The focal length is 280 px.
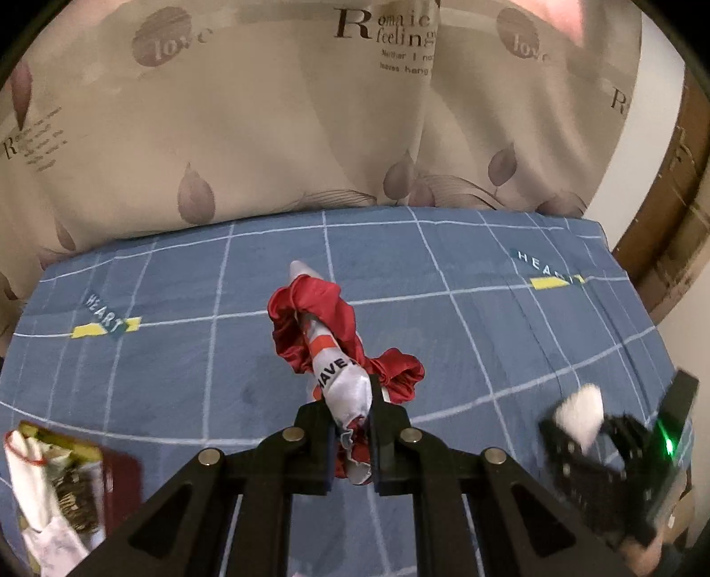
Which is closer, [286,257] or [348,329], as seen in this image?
[348,329]

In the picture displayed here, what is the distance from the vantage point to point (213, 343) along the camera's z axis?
9.18 inches

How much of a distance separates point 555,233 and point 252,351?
52.6cm

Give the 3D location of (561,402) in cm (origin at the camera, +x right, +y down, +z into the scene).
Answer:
(21.6, 11.3, 20.7)

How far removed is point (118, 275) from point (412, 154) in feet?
1.387

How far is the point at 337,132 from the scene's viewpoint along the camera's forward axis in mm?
293

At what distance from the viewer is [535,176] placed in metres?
0.369

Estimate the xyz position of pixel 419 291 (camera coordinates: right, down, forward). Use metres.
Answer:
(0.070, 0.003, 0.291)

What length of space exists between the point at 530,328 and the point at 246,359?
0.304 metres

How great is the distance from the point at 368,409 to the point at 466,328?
210mm

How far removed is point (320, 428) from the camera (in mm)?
78

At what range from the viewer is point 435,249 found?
1.109 feet

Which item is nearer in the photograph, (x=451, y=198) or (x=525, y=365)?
(x=525, y=365)

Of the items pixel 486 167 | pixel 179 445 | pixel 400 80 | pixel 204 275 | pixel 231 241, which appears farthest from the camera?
pixel 486 167

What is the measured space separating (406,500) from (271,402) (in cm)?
13.3

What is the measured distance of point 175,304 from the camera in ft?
0.845

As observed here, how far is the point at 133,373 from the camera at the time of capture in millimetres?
198

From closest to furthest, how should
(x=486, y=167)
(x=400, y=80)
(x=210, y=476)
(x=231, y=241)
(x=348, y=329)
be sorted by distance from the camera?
(x=210, y=476)
(x=348, y=329)
(x=400, y=80)
(x=231, y=241)
(x=486, y=167)

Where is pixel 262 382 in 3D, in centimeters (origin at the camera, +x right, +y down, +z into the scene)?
(-7.8, 7.9, 21.4)

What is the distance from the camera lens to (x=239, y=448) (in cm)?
17.3

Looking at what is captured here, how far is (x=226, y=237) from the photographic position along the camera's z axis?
32.8 centimetres

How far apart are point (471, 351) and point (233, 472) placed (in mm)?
239
